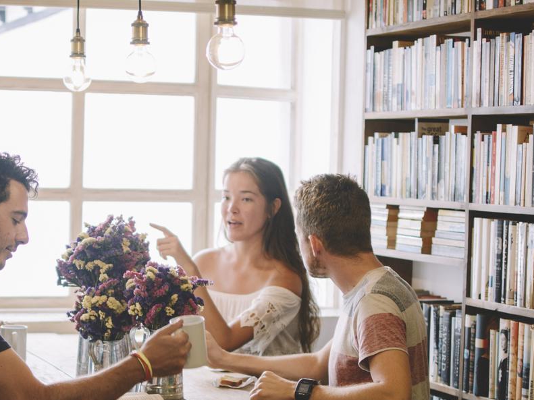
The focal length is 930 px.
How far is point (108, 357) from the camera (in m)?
2.54
